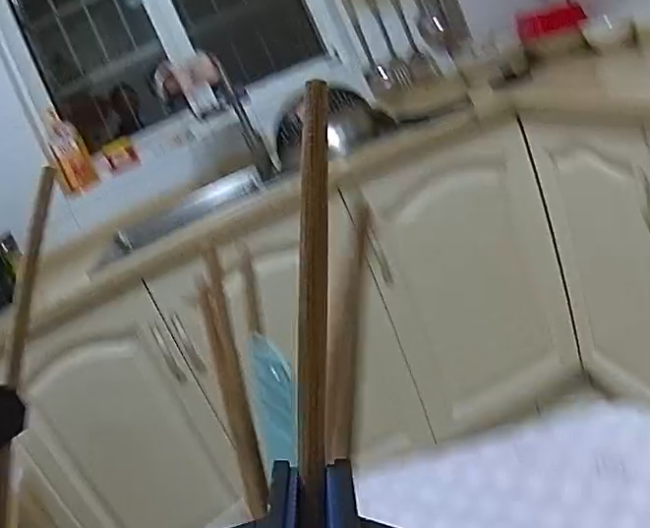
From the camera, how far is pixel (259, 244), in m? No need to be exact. about 1.20 m
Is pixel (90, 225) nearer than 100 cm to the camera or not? no
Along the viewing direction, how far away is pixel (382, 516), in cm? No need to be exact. about 39 cm
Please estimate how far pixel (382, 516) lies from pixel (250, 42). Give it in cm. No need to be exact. about 161 cm
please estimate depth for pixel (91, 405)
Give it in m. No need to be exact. about 1.20 m
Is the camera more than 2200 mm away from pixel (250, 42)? no
